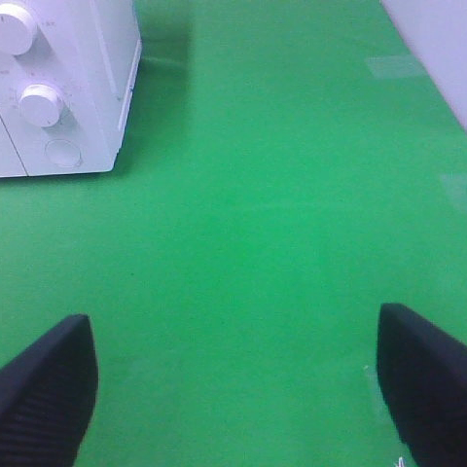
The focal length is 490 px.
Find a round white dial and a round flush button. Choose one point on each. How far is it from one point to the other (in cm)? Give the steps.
Round white dial: at (10, 24), depth ≈ 39.2 cm
Round flush button: at (62, 151), depth ≈ 50.2 cm
Difference across the image ≈ 8.6 cm
Depth difference = 50.2 - 39.2 = 11.0 cm
Straight-line distance = √(difference across the image² + depth difference²) = √(8.6² + 11.0²) = 14.0 cm
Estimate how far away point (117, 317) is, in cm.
41.3
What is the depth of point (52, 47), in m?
0.423
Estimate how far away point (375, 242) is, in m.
0.476
